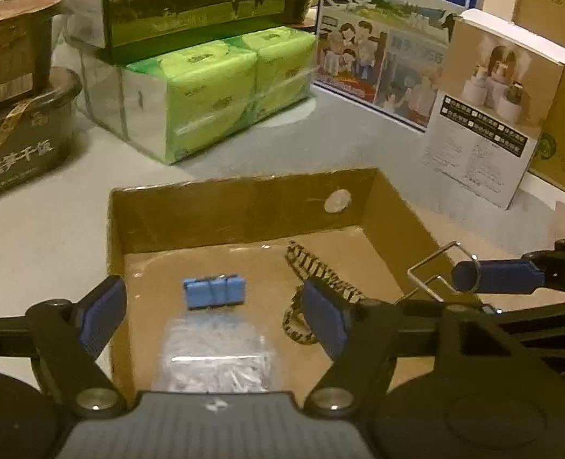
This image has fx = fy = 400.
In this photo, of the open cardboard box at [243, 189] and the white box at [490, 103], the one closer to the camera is the open cardboard box.
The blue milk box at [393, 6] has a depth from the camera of 0.453 m.
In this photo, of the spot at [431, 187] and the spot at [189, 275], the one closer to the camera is the spot at [189, 275].
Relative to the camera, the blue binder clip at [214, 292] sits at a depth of 0.264 m.
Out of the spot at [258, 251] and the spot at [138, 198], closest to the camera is the spot at [138, 198].
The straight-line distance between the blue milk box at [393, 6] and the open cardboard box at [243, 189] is 0.354 m.
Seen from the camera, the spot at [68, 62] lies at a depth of 0.389 m.
